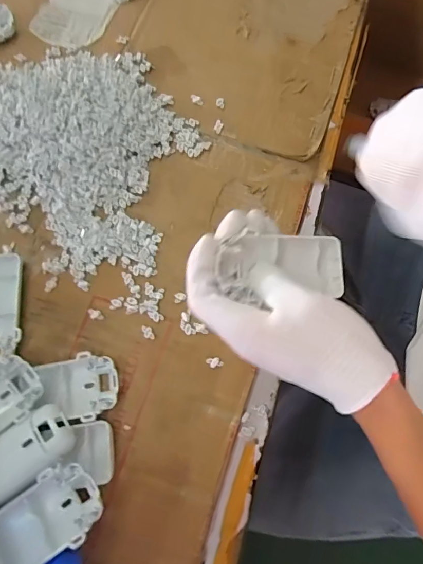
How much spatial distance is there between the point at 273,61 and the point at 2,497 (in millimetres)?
437

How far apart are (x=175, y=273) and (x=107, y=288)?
0.201ft

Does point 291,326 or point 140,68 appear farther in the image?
point 140,68

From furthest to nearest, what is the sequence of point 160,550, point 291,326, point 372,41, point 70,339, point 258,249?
point 372,41, point 70,339, point 160,550, point 258,249, point 291,326

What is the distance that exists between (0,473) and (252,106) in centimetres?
37.4

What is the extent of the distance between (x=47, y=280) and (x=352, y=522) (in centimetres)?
42.4

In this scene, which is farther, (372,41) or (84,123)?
(372,41)

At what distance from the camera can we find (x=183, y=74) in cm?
41.0

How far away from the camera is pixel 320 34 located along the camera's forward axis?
40.6cm

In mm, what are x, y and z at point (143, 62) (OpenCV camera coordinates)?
(-69, -233, 413)

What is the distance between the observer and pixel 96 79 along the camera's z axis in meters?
0.40

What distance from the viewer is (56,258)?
39.2 cm

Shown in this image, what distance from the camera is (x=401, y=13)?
641mm

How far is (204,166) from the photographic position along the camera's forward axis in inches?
15.35

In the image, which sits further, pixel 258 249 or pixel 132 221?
pixel 132 221

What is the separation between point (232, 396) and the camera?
354 mm

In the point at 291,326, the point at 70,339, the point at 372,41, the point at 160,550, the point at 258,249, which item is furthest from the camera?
the point at 372,41

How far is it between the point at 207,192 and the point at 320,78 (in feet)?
0.55

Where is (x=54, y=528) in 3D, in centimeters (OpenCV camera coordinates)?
(-10.4, 16.7, 31.8)

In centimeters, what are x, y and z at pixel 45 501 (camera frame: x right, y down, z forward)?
(-11.4, 15.2, 32.7)

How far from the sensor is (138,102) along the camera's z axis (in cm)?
39.3

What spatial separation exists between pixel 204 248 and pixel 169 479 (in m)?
0.20

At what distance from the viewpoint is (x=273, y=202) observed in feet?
1.23
